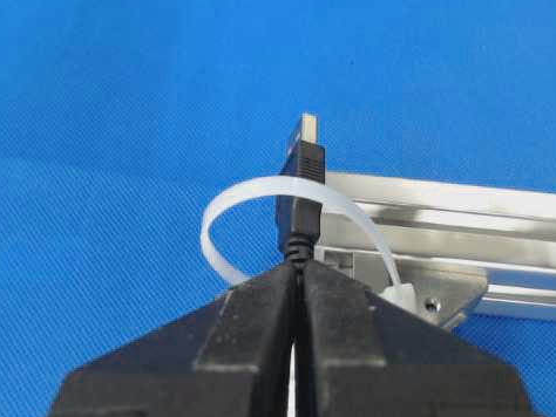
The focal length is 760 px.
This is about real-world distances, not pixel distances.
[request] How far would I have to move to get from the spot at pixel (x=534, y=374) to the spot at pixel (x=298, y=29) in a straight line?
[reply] 16.8 cm
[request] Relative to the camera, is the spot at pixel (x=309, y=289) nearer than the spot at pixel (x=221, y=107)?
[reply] yep
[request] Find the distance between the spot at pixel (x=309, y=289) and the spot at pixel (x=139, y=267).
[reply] 12.2 cm
